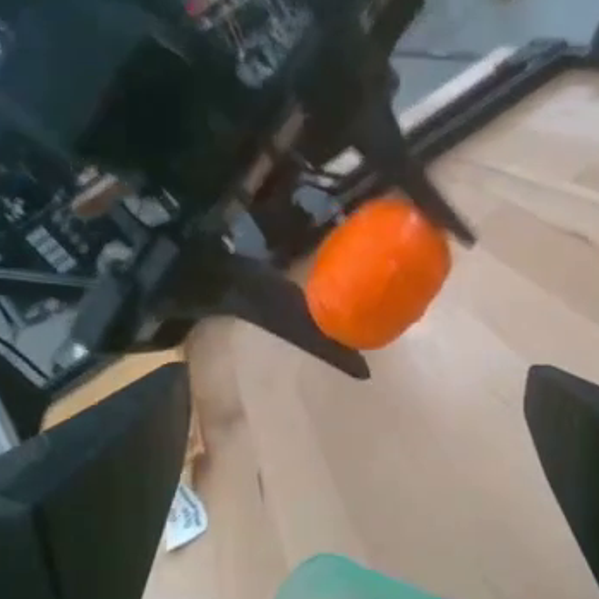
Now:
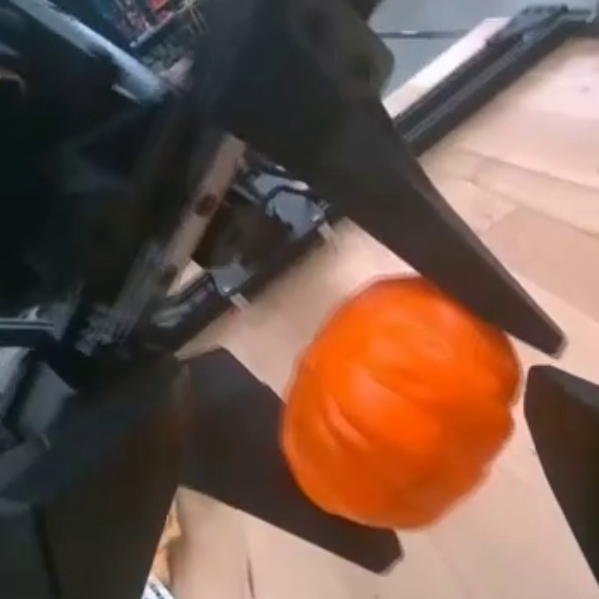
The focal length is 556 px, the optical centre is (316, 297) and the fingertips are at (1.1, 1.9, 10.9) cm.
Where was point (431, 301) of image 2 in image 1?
[406, 211]
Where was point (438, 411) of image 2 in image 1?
[403, 272]
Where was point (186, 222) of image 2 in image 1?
[261, 160]
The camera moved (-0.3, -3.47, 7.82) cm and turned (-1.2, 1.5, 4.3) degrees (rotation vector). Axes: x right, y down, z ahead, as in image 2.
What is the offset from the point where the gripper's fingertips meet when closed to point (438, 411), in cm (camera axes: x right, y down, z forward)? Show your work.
Same point in image 1: (403, 272)
Lens distortion: small
Corrected for the turn = (403, 272) rotated by (1.2, -1.5, -4.3) degrees = (386, 255)
Shift in y = 255 - 411 = -156 px
Pixels from centre = 255 - 297 = -42 px
Depth = (focal length * move down - pixels from centre * move ahead) / shift = (556 * (-3.47) - (-42) * 7.82) / (-156) = (-1929.32 - (-328.44)) / (-156) = -1600.88 / (-156) = 10.3 cm
Right of the camera = (x - centre x) * depth / focal length = (438 - 316) * 10.3 / 556 = 2.3 cm
Down from the camera = (y - centre y) * depth / focal length = (411 - 297) * 10.3 / 556 = 2.1 cm
From the fingertips = (right, down, depth) - fingertips = (2.3, 2.1, 10.3) - (1.1, 1.9, 10.9) = (1.2, 0.2, -0.6) cm
Would closing now pinch that exact spot? yes
